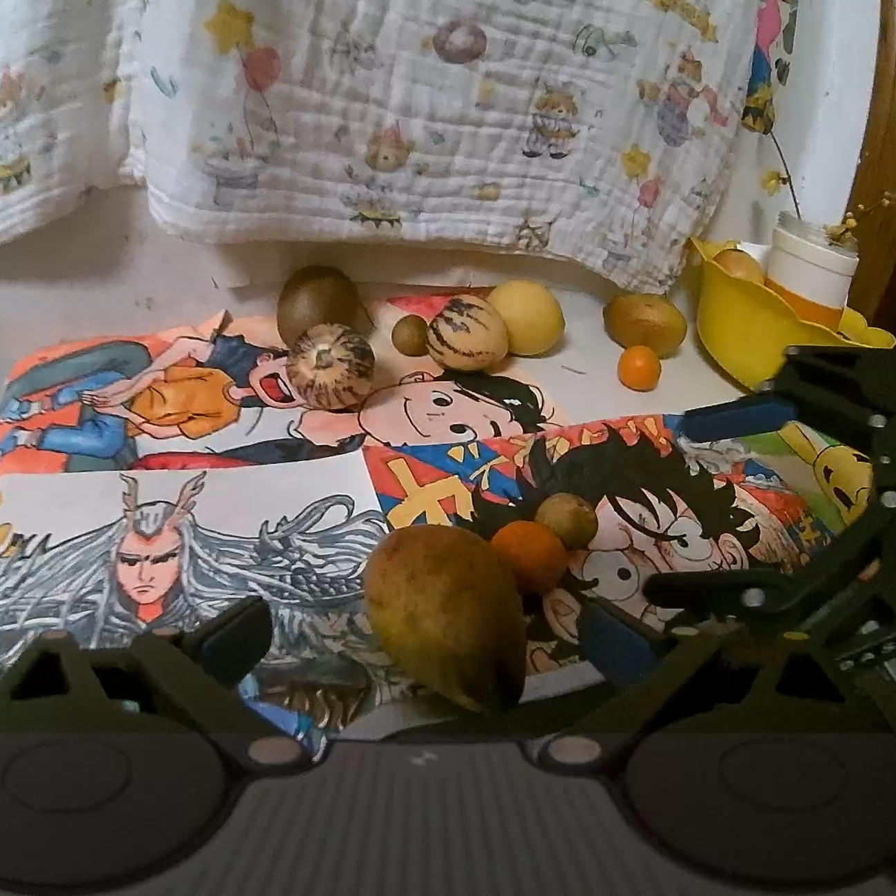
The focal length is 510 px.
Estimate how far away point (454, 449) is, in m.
0.281
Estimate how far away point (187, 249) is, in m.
0.298
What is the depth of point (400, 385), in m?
0.327
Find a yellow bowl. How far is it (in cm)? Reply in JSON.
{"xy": [747, 328], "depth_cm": 34.1}
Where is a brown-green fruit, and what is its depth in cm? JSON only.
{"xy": [444, 608], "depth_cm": 15.1}
